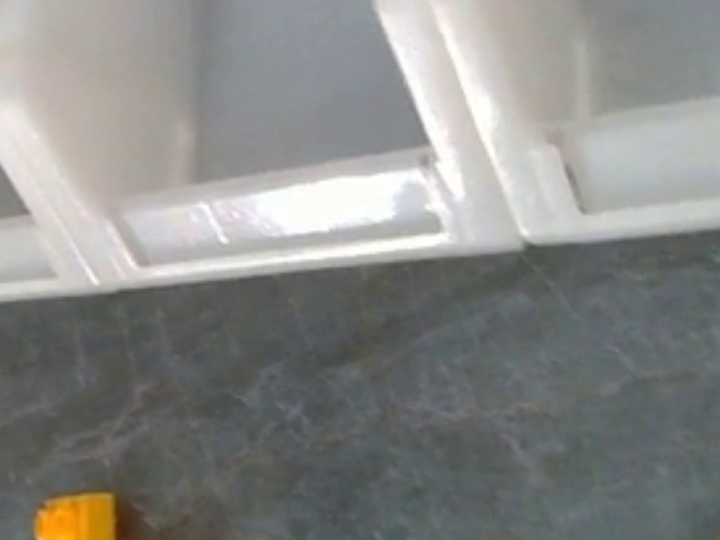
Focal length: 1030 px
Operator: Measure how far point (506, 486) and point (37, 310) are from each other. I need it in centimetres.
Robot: 17.2
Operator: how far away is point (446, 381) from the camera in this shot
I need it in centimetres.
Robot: 27.0
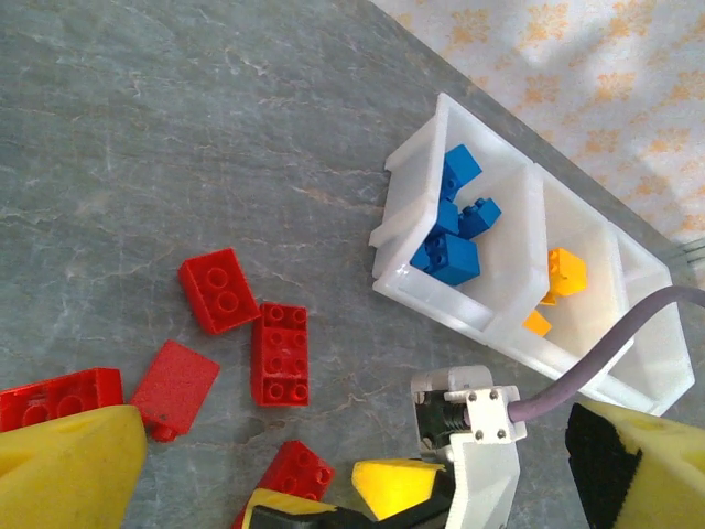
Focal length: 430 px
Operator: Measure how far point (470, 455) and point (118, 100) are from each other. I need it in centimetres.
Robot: 30.4
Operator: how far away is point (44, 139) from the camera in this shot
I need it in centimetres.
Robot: 25.7
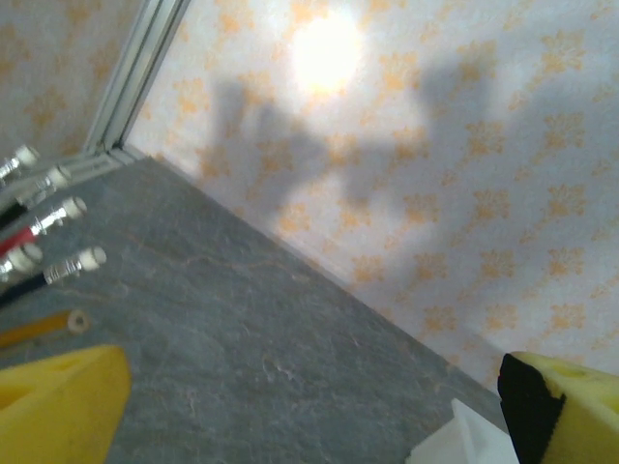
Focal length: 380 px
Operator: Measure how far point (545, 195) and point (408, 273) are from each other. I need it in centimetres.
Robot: 21.5
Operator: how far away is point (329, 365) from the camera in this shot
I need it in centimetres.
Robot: 41.9
